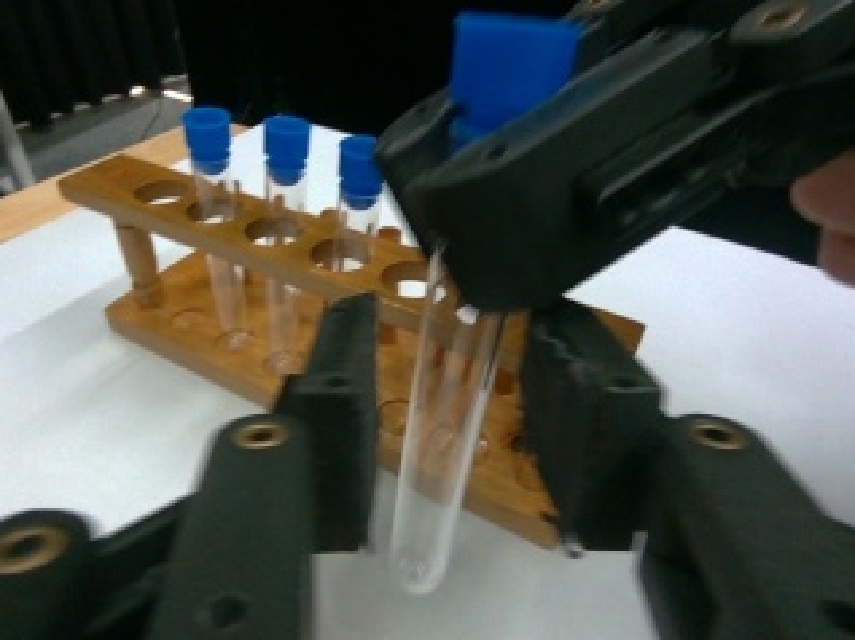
The real width of the blue screw cap @ (x=205, y=119) is roughly 0.015 m.
The real-world length of the blue screw cap @ (x=205, y=119) comes to approximately 0.022 m.
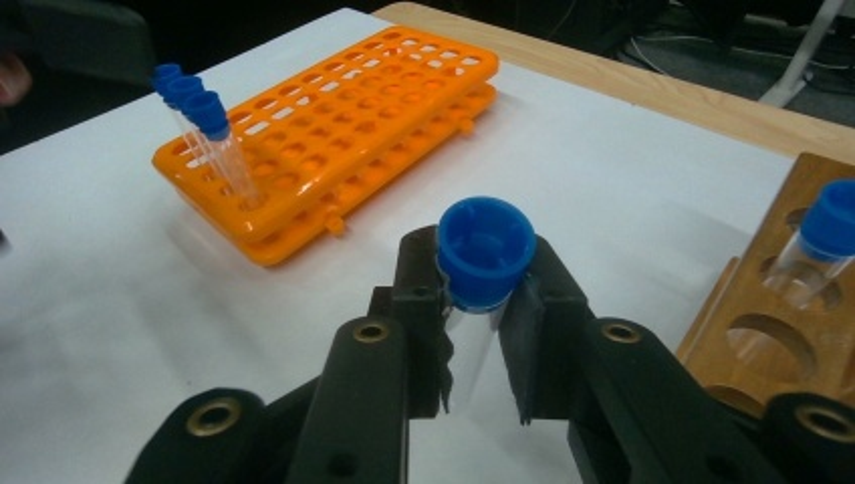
The real width of the blue cap @ (x=484, y=234) is roughly 0.018 m.
